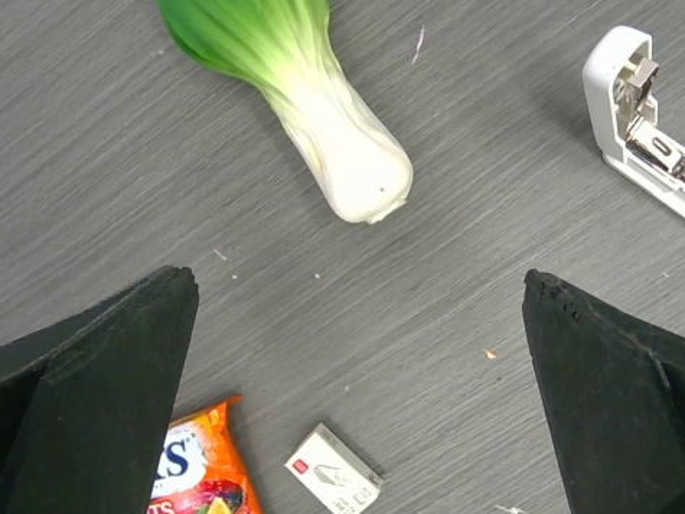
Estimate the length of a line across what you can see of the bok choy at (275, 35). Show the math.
Actual size ≈ 7.8 cm
Edges: (207, 66), (328, 12)
Size in pixels = √((328 - 207)² + (66 - 12)²) = 133 px
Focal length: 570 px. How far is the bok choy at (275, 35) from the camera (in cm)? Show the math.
Distance from the camera = focal length · actual size / size in pixels = 570 · 7.8 / 133 = 33.4 cm
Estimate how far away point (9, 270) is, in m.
0.40
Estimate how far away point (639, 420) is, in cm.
8.7
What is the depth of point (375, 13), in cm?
36.2
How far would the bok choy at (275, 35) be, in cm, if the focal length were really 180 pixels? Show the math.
Distance from the camera = focal length · actual size / size in pixels = 180 · 7.8 / 133 = 10.6 cm
